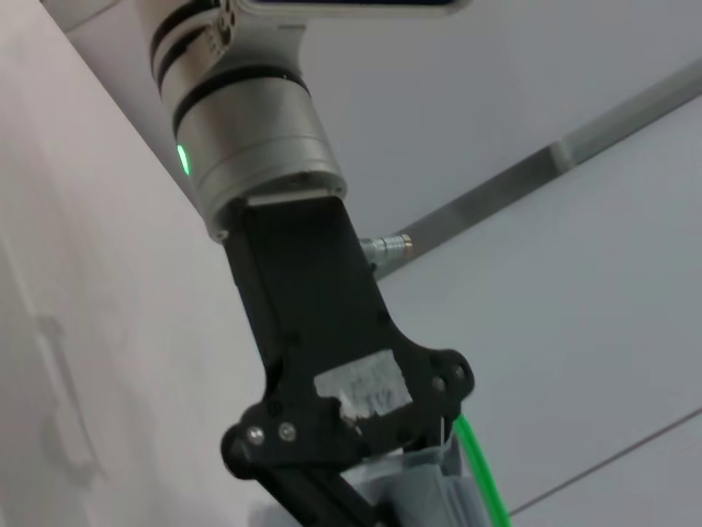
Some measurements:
Query: Along the viewing direction, how far away is point column 328, row 307? Report lengths in centimeters. No need to be exact.
Result: ~17 centimetres
Query: What depth does the camera see point column 395, row 413 at? Report lengths in centimeters. No need to be exact.
Result: ~15 centimetres
Query: Depth estimate for point column 389, row 496, please. Report lengths in centimeters. No need to be exact.
Result: ~15 centimetres
Query: At what distance from the camera does point column 420, row 371 appear? Report lengths in centimeters. No need to be exact.
Result: ~16 centimetres
Query: camera to point column 318, row 261 distance pls
Report lengths in centimeters. No need to be exact.
Result: ~17 centimetres
Query: What distance separates point column 341, row 456 from the camera? Report lengths in centimeters. No need to be exact.
Result: ~15 centimetres
Query: how about point column 265, row 231, is it farther than 12 centimetres from the camera
Result: Yes
